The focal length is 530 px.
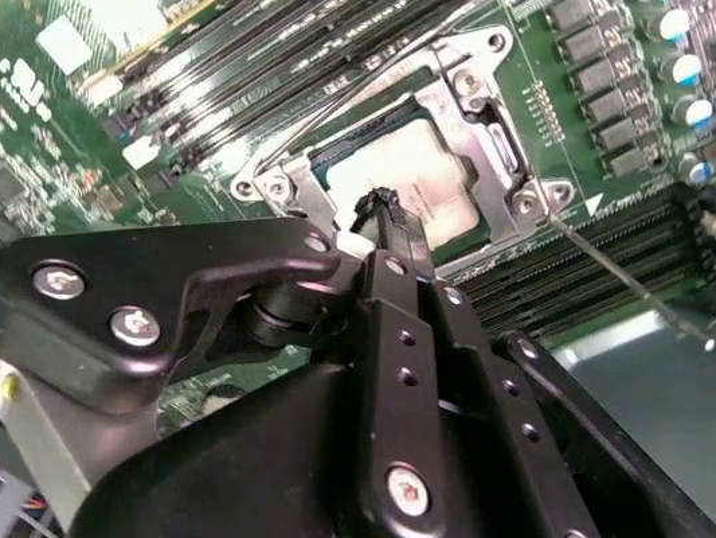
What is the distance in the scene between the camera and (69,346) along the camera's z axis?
6.7 cm

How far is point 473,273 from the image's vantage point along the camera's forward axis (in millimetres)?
200

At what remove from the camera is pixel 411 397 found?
0.081 m

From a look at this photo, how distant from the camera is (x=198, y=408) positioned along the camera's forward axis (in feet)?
0.788

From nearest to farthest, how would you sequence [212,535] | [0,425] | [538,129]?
[212,535] → [0,425] → [538,129]

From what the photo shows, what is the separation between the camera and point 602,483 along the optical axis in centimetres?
10.1

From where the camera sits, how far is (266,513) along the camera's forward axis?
62 mm

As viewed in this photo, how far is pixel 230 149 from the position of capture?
0.584 feet

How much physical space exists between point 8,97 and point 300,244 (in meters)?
0.130

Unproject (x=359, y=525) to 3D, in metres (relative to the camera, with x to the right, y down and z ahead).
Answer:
(0.000, 0.030, 0.062)

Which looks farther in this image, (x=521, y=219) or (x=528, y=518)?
(x=521, y=219)

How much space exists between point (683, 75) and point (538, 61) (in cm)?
4.2

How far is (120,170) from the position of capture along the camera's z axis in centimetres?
18.5

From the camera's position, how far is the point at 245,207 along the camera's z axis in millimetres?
191

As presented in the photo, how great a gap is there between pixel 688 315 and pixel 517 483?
16.2cm

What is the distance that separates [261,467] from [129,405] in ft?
0.068

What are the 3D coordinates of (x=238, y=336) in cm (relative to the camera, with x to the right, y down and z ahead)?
(-2.5, 1.4, 11.0)

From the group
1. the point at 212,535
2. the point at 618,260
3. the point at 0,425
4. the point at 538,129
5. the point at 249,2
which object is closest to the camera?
the point at 212,535

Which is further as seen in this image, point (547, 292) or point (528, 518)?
point (547, 292)

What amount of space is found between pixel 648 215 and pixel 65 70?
20.1 centimetres

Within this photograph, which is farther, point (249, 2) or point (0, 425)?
point (249, 2)

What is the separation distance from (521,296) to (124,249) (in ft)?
0.512

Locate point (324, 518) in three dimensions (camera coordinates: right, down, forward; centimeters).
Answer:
(-0.4, 3.1, 6.6)
